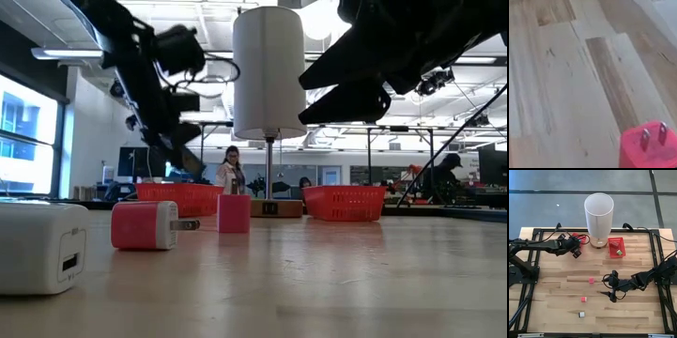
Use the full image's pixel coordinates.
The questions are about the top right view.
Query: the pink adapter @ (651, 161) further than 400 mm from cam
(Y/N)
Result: N
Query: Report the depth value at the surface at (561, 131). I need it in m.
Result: Around 0.272 m.
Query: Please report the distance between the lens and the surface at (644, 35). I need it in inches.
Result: I'd estimate 14.3 in.
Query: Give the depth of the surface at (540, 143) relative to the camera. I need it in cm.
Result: About 26.3 cm.
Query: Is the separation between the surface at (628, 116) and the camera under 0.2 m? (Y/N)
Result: N
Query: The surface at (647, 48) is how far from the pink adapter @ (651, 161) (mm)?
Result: About 164 mm.
